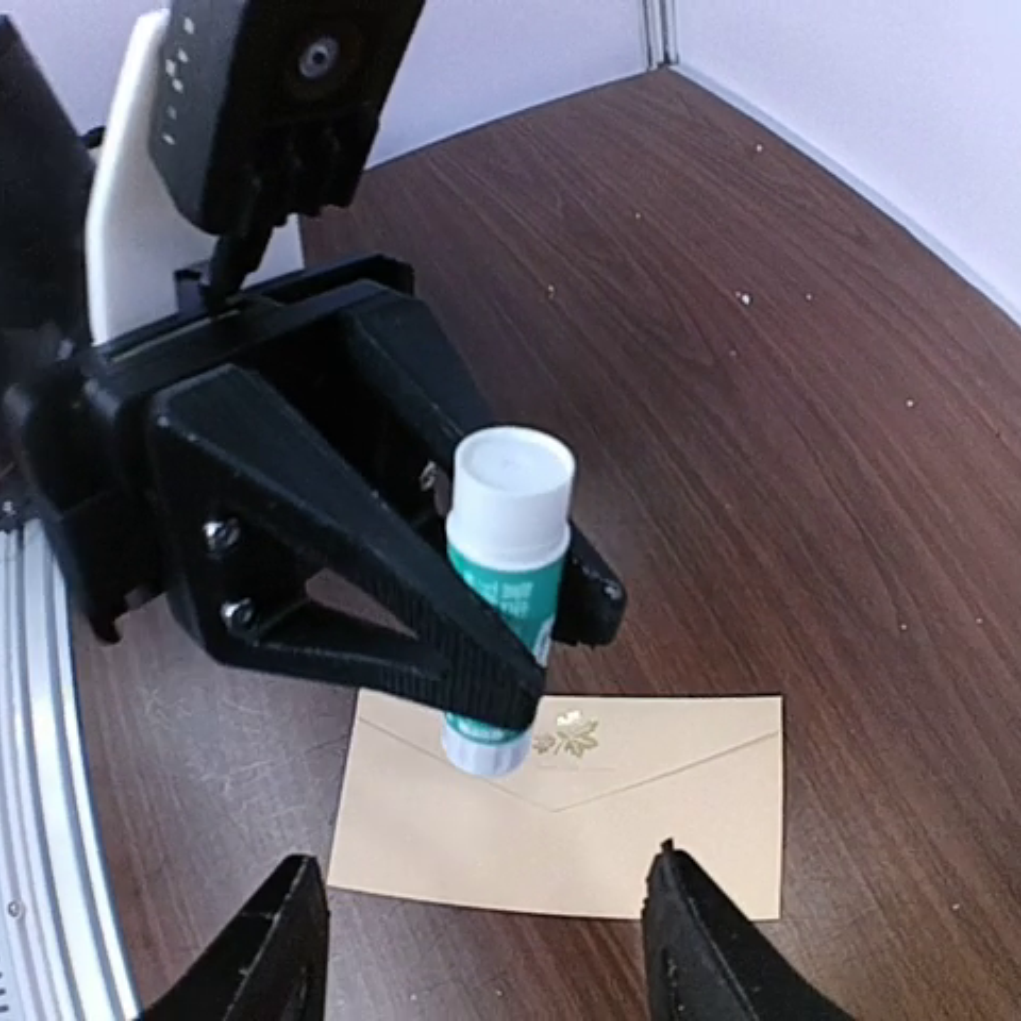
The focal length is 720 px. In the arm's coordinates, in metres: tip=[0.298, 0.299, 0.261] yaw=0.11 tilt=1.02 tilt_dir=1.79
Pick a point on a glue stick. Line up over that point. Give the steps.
Glue stick: at (509, 532)
Spot straight below the gripper: (581, 919)
Error right in the image: about 0.007 m, ignoring height (the point only appears left of the landing spot because of the viewpoint)
Error up in the image: about 0.049 m
Image right, in the arm's axes = (cos(yaw), sin(yaw)) = (cos(0.11), sin(0.11)) = (0.994, 0.110)
Image up, in the arm's axes = (-sin(yaw), cos(yaw)) = (-0.110, 0.994)
Move = error right * image right + error up * image up = 0.007 * (0.994, 0.110) + 0.049 * (-0.110, 0.994) = (0.002, 0.049) m
Target = tip + move = (0.298, 0.299) + (0.002, 0.049) = (0.300, 0.348) m
Length of the move = sqrt(0.002^2 + 0.049^2) = 0.049 m
Lined up before moving (within 0.02 m)? 0.049 >= 0.02, so no
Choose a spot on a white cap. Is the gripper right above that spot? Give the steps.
White cap: at (513, 473)
Spot straight below the gripper: (581, 919)
Error right in the image: about 0.009 m, ignoring height (the point only appears left of the landing spot because of the viewpoint)
Error up in the image: about 0.056 m
Image right, in the arm's axes = (cos(yaw), sin(yaw)) = (cos(0.11), sin(0.11)) = (0.994, 0.110)
Image up, in the arm's axes = (-sin(yaw), cos(yaw)) = (-0.110, 0.994)
Move = error right * image right + error up * image up = 0.009 * (0.994, 0.110) + 0.056 * (-0.110, 0.994) = (0.003, 0.057) m
Target = tip + move = (0.298, 0.299) + (0.003, 0.057) = (0.301, 0.356) m
Length of the move = sqrt(0.003^2 + 0.057^2) = 0.057 m
Lined up (within 0.02 m)? 0.057 >= 0.02, so no
